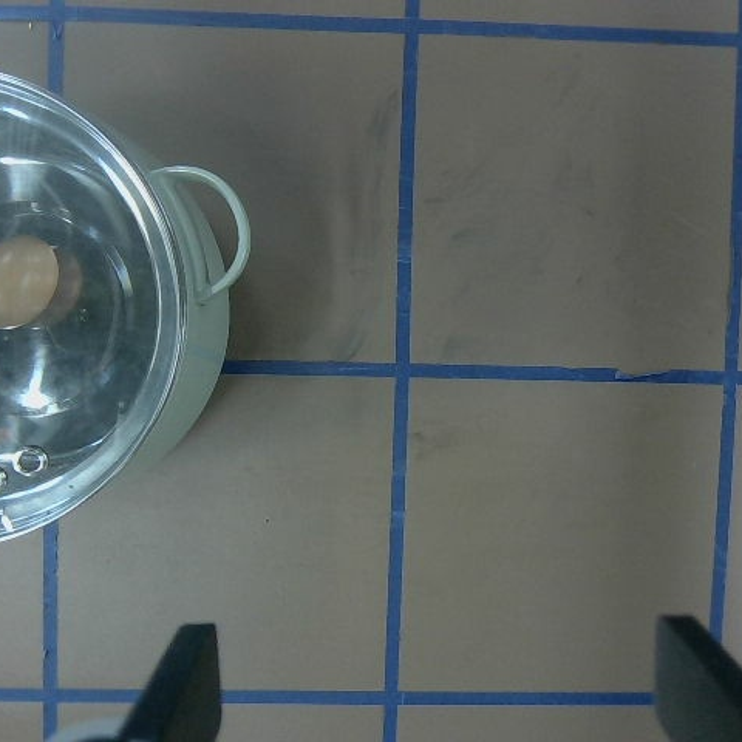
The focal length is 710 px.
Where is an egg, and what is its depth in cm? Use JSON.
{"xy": [19, 269], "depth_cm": 41.7}
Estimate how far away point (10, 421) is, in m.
0.420
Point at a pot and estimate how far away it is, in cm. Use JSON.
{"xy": [56, 282], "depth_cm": 42.5}
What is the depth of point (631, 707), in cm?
52.5
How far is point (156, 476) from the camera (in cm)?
50.3
